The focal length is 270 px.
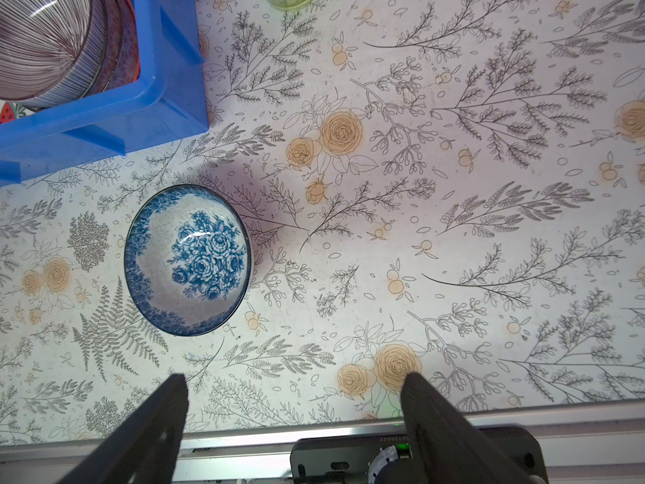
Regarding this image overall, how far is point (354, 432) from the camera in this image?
0.808ft

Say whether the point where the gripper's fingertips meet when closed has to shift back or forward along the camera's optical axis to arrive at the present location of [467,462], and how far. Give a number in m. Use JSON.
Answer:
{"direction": "back", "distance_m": 0.029}

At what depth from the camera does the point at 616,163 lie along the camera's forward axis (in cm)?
23.0

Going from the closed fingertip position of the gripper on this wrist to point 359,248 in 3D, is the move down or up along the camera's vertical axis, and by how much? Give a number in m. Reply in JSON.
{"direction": "up", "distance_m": 0.043}

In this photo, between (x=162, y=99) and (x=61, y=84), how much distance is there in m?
0.07

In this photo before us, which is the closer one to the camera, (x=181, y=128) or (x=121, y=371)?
(x=181, y=128)

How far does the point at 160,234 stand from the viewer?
0.793 feet

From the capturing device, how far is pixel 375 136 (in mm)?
250

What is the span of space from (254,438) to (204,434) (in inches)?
2.22

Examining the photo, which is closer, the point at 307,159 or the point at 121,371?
the point at 307,159

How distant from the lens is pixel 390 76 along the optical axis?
249 mm

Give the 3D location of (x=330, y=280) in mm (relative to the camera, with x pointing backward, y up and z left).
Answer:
(-255, -33, -6)

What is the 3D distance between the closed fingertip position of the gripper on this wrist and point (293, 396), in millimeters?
188

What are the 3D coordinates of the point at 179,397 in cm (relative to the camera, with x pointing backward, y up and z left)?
(-8.7, -4.8, 4.8)

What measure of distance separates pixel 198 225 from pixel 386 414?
0.24 m

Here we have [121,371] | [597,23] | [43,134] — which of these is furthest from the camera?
[121,371]

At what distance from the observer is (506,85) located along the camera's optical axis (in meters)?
0.24

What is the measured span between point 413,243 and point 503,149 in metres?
0.10

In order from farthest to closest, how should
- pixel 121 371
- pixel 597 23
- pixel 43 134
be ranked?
pixel 121 371 → pixel 597 23 → pixel 43 134

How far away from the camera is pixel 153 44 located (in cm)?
17.0

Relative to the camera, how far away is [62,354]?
292 mm

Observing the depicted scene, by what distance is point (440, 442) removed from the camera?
7.6cm

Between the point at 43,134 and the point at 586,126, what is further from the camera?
the point at 586,126

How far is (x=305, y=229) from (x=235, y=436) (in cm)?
20.4

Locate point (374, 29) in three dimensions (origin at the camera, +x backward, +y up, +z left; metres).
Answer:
(-0.250, 0.182, -0.046)

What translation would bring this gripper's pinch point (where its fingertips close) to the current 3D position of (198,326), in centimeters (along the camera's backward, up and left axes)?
(-12.2, -1.7, 9.2)

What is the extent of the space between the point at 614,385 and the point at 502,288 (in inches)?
3.87
